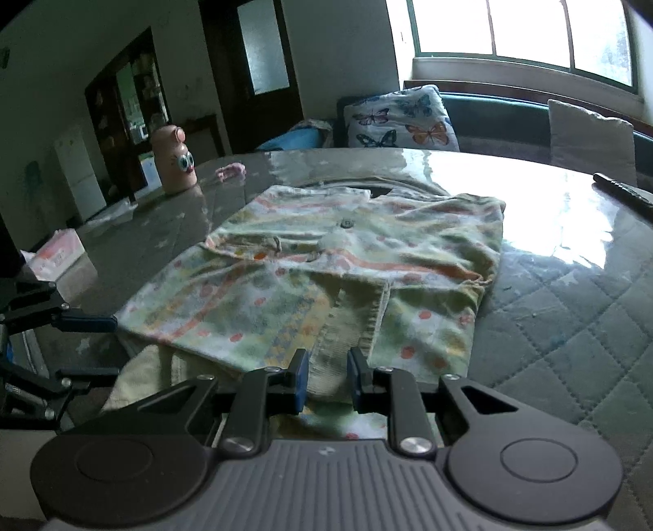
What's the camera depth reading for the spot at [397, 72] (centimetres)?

166

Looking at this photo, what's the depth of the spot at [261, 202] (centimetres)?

42

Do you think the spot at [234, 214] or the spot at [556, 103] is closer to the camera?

spot at [234, 214]

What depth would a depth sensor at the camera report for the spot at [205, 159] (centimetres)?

287

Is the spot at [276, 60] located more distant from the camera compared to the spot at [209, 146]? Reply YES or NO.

NO

